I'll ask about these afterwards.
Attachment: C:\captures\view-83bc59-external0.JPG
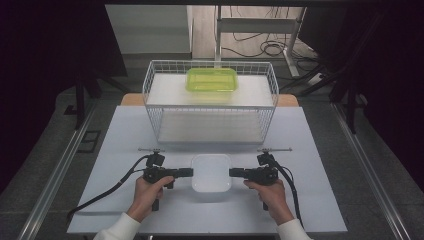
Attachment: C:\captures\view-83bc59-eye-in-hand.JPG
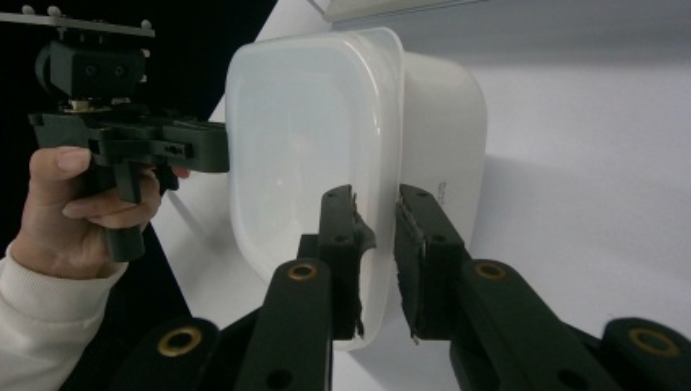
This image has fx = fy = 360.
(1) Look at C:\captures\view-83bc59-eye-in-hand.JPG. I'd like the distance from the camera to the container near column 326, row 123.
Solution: ~12.6 cm.
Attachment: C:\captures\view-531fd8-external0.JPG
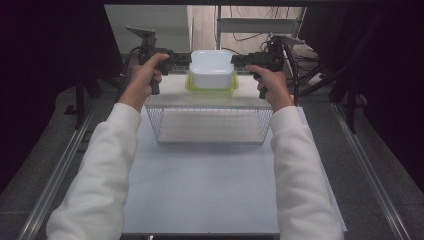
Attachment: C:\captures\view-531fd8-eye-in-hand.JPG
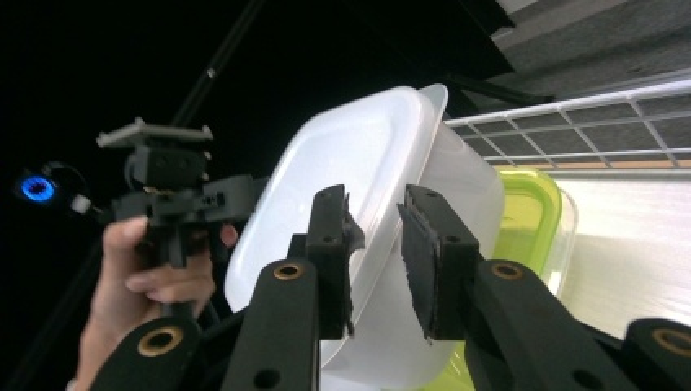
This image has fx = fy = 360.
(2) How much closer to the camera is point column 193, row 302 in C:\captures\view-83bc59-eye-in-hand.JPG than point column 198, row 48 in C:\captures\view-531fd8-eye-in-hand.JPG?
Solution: 77.9 cm.
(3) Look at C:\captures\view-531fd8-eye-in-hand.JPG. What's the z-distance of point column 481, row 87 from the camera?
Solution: ~117.2 cm.
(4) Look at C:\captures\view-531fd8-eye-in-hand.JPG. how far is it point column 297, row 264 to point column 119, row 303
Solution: ~23.9 cm.
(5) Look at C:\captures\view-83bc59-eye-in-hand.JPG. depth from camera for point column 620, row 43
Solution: ~15.6 cm.
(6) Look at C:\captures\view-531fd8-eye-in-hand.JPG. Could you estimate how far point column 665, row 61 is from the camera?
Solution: ~105.5 cm.
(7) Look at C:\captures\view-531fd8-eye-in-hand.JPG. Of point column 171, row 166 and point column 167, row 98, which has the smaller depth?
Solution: Point column 171, row 166.
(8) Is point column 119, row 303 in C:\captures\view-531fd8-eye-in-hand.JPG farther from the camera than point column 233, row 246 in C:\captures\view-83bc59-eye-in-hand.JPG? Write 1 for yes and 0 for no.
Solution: 0
